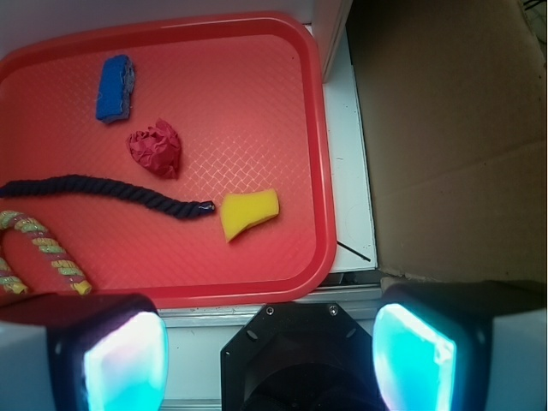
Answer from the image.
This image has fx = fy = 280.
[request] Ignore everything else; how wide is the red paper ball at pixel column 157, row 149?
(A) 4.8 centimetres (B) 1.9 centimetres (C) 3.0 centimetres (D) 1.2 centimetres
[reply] A
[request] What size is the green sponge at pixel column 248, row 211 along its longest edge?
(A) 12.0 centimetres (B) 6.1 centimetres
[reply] B
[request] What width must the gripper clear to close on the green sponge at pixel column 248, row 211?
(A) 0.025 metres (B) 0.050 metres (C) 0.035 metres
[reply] C
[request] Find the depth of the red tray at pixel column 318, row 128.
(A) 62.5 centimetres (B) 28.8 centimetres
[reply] B
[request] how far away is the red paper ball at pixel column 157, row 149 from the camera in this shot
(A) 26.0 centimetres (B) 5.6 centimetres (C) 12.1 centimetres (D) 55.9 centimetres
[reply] A
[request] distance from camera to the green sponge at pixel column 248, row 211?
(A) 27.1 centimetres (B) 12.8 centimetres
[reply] A
